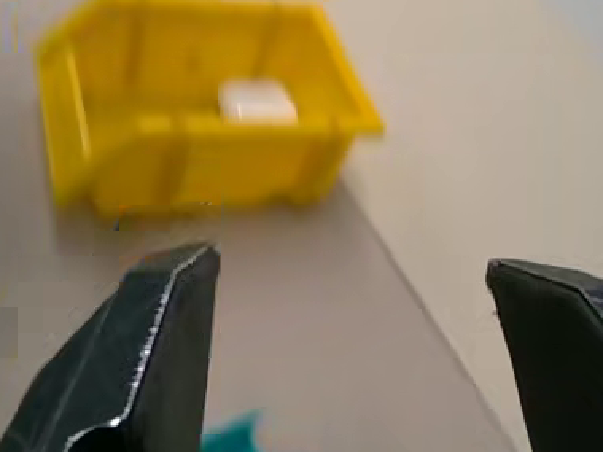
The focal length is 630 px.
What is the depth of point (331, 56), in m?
0.377
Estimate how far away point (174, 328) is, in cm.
6.9
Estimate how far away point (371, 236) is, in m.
0.387
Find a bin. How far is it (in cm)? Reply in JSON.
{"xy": [196, 151], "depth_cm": 31.5}
